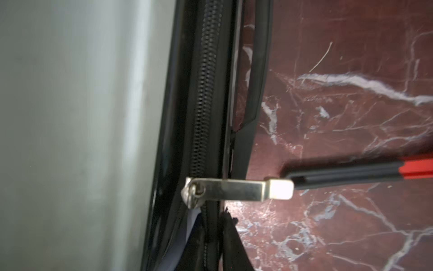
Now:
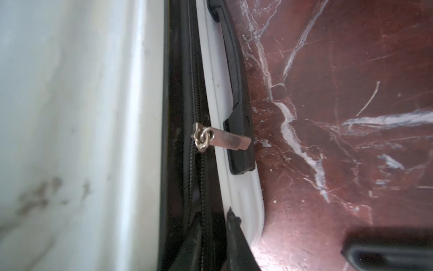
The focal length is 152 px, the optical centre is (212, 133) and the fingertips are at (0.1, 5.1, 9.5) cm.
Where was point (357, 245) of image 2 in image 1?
[291, 172]
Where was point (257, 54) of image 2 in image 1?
out of view
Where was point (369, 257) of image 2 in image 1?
[297, 179]
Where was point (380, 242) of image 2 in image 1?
[304, 169]
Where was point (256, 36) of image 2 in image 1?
out of view
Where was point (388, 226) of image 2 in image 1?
[310, 158]
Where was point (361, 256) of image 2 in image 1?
[293, 179]
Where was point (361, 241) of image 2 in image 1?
[293, 170]
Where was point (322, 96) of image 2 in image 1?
[287, 48]
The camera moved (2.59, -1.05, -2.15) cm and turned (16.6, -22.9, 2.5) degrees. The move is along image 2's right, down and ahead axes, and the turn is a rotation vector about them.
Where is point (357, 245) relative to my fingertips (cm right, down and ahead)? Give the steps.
In image 1: (291, 172)
Lens distortion: small
Without the rotation = (291, 172) rotated by (-16.6, 22.9, -2.5) degrees = (427, 248)
Shift in x = 427 - 357 = 70 px
Pixels from centre = 427 - 212 = 215 px
Depth = (focal length * move right - pixels from centre * move ahead) / shift = (152 * 2.59 - 215 * (-2.15)) / 70 = (393.68 - (-462.25)) / 70 = 855.93 / 70 = 12.2 cm
Right of the camera ~ 11.7 cm
Down from the camera ~ 8.4 cm
From the fingertips = (right, down, depth) - fingertips = (11.7, 8.4, 12.2) - (0.1, 5.1, 9.5) = (11.6, 3.3, 2.7) cm
If I closed now, would that point be between the fingertips? no
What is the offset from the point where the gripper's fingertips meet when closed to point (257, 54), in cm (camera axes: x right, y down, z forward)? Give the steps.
In image 1: out of view, so can't triangulate
Depth by eye ~ 22.3 cm
Right of the camera ~ 6.5 cm
Down from the camera ~ -10.9 cm
From the fingertips = (right, down, depth) - fingertips = (6.5, -10.9, 22.3) - (0.1, 5.1, 9.5) = (6.4, -16.0, 12.8) cm
If I closed now, would that point be between the fingertips? no
